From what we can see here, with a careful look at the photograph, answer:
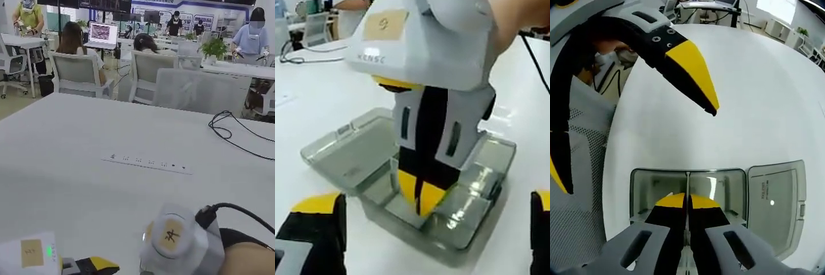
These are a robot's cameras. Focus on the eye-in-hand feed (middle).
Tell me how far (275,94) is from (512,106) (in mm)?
603

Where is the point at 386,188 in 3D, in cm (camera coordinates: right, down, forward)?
(-3.0, 5.9, 24.3)

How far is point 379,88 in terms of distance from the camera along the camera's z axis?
20.38 inches

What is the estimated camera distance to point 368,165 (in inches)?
10.04

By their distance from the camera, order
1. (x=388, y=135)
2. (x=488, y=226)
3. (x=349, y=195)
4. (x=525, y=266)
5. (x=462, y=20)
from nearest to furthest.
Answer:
1. (x=462, y=20)
2. (x=525, y=266)
3. (x=488, y=226)
4. (x=349, y=195)
5. (x=388, y=135)

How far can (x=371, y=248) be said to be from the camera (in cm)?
19.3

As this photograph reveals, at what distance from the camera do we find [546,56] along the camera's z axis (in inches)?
34.82

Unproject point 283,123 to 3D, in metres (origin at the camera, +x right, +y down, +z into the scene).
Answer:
(-0.261, -0.017, 0.380)

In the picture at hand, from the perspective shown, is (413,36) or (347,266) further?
(347,266)

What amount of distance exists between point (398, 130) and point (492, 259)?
0.506 ft

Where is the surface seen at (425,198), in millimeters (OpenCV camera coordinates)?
(10, 52, 176)

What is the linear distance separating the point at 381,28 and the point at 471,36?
4.3 centimetres

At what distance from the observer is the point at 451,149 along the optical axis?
0.156 m

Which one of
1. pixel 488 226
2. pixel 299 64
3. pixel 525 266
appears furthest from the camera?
pixel 299 64

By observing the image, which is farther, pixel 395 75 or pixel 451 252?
pixel 451 252

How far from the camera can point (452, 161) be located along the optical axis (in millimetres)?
155

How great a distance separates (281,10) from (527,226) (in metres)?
4.154

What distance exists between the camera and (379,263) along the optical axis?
0.590ft

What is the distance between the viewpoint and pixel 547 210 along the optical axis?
0.088 metres

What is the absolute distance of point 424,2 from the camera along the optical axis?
7.8 cm

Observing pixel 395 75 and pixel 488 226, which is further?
pixel 488 226

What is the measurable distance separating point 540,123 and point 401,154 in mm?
327

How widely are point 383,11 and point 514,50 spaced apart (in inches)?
42.90
